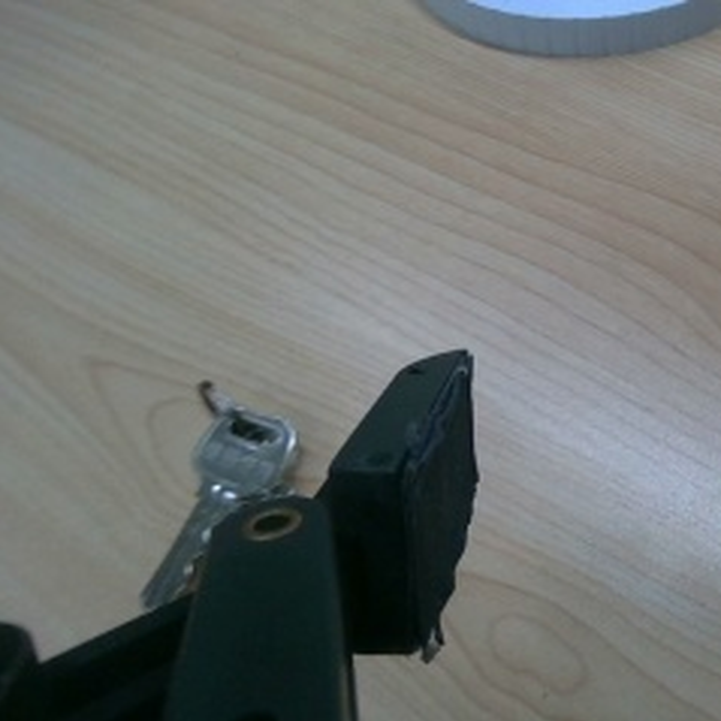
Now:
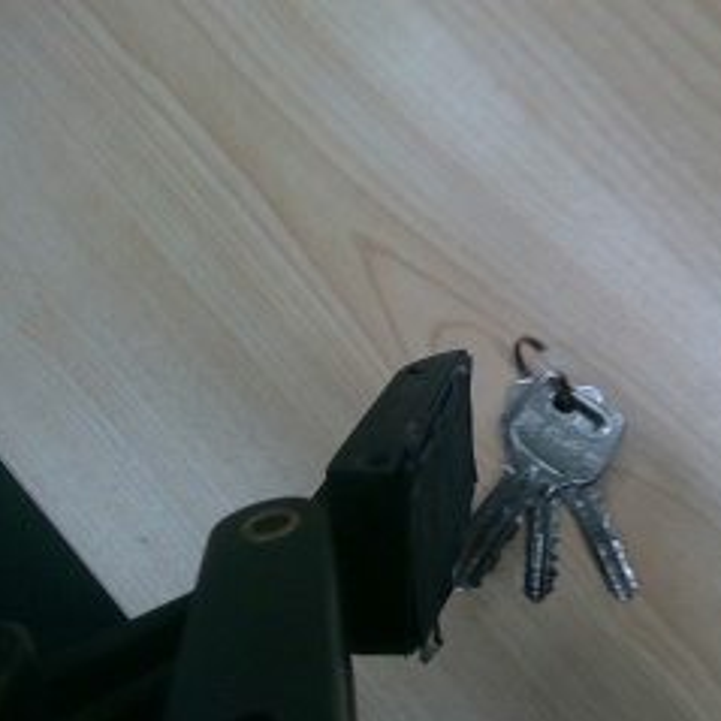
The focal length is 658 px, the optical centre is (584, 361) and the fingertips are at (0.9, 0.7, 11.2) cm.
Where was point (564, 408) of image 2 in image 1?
[239, 431]
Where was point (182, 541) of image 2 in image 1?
out of view
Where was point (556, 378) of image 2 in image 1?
[229, 410]
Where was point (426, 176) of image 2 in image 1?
[142, 299]
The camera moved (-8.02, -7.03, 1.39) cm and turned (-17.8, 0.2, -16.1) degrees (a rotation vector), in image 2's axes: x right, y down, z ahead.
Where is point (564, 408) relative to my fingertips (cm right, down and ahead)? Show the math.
Same point in image 1: (239, 431)
Lens distortion: small
Corrected for the turn = (239, 431) rotated by (17.8, -0.2, 16.1) degrees = (246, 123)
Parallax in x = 246 - 564 = -318 px
Pixels from centre = 246 - 584 = -338 px
Depth = (focal length * move right - pixels from centre * move ahead) / parallax = (658 * (-8.02) - (-338) * 1.39) / (-318) = (-5277.16 - (-469.82)) / (-318) = -4807.34 / (-318) = 15.1 cm
Right of the camera = (x - centre x) * depth / focal length = (564 - 584) * 15.1 / 658 = -0.5 cm
Down from the camera = (y - centre y) * depth / focal length = (408 - 361) * 15.1 / 658 = 1.1 cm
Offset = (right, down, depth) - fingertips = (-0.5, 1.1, 15.1) - (0.9, 0.7, 11.2) = (-1.4, 0.4, 3.9) cm
Between the fingers? no
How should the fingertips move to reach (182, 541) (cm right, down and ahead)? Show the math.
Same point in image 1: out of view, so can't triangulate
Depth ~ 15.6 cm
Right of the camera = (x - centre x) * depth / focal length = (182 - 584) * 15.6 / 658 = -9.5 cm
Down from the camera = (y - centre y) * depth / focal length = (541 - 361) * 15.6 / 658 = 4.3 cm
Offset = (right, down, depth) - fingertips = (-9.5, 4.3, 15.6) - (0.9, 0.7, 11.2) = (-10.4, 3.6, 4.4) cm
Between the fingers? no
